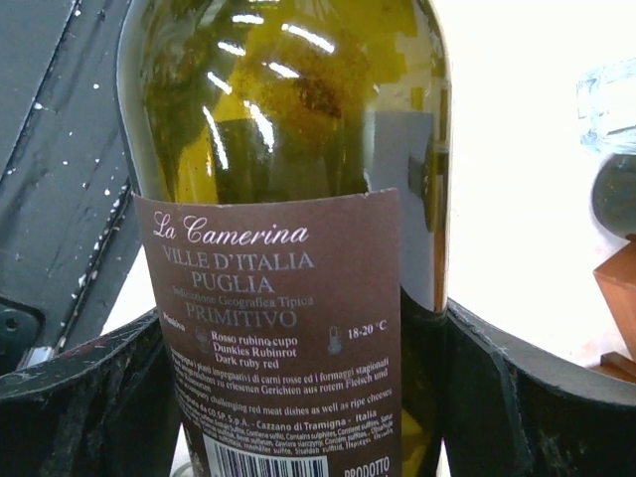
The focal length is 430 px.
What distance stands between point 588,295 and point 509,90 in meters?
0.18

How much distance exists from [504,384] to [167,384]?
0.269 ft

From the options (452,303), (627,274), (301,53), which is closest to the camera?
(301,53)

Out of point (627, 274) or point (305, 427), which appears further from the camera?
point (627, 274)

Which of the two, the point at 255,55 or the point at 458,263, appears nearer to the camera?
the point at 255,55

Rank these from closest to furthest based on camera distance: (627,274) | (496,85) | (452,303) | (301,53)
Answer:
(301,53), (452,303), (496,85), (627,274)

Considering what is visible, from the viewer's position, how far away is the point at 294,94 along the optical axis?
72 millimetres

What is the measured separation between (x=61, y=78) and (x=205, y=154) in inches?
8.72

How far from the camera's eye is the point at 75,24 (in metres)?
0.24

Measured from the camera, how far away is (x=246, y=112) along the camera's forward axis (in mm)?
72

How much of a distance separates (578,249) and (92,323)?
1.194 ft

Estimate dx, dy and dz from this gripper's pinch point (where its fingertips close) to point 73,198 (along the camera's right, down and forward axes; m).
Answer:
(-0.145, -0.046, 0.109)

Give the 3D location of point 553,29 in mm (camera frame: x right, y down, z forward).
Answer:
(164, -146, 295)

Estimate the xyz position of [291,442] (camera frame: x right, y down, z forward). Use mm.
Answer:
(-5, 41, 87)

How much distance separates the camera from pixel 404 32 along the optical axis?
0.259ft

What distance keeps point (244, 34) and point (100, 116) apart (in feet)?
0.71

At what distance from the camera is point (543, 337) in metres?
0.35

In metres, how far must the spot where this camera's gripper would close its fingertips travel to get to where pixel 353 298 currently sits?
0.07

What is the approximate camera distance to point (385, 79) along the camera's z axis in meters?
0.08

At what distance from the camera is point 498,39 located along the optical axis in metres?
0.29

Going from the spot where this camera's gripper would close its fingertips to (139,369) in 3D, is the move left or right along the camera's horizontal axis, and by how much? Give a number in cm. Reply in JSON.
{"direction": "left", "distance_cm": 4.0}

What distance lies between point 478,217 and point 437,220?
0.24 metres

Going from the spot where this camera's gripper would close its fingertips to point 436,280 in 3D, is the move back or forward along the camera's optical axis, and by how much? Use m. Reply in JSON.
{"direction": "back", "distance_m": 0.054}

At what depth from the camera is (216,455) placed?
0.307 feet

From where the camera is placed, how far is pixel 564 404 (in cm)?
6.5

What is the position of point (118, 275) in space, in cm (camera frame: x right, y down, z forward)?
(-12.7, 2.4, 27.6)

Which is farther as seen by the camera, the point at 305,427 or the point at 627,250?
the point at 627,250
